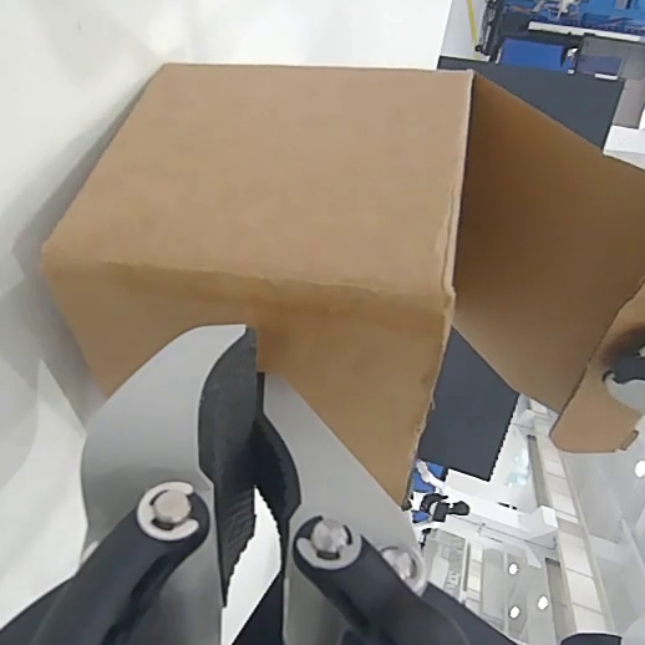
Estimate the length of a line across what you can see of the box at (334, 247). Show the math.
Physical size ≈ 12.5 cm
Edge pixels: (99, 160), (617, 353)
Size in the image = √((617 − 99)² + (353 − 160)²) = 553 px
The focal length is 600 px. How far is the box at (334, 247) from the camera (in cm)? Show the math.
Distance from the camera = focal length × physical size / size in the image = 600 × 12.5 / 553 = 13.6 cm
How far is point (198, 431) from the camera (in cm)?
9.8
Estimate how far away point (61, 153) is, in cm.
13.7
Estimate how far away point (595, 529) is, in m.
6.195
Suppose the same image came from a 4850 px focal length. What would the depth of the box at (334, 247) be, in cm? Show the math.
Distance from the camera = focal length × physical size / size in the image = 4850 × 12.5 / 553 = 109.6 cm
